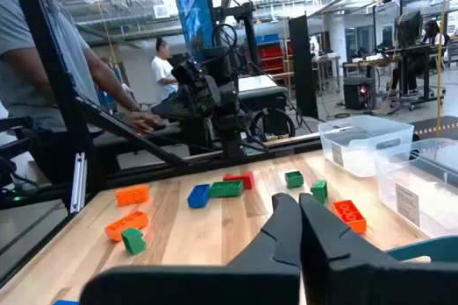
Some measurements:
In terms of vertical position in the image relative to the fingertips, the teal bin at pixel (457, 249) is further down.
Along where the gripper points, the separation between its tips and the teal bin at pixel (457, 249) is 10.6 cm.
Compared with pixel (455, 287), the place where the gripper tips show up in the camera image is higher.
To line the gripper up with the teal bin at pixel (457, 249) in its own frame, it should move 15.3 cm to the right and 10.1 cm down.
